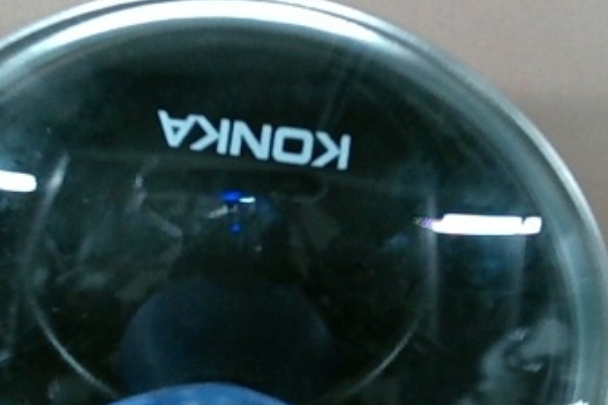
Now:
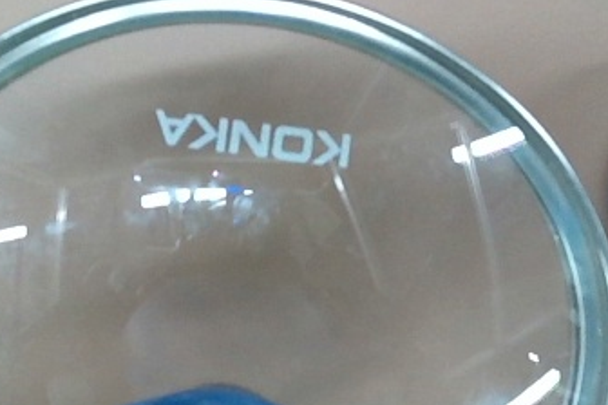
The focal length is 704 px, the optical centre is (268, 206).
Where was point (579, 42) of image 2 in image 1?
out of view
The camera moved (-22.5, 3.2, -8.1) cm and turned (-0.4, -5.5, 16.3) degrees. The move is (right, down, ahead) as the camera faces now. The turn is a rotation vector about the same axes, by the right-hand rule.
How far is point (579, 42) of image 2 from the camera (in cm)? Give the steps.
Match in image 1: out of view, so can't triangulate
Estimated depth: about 31.2 cm
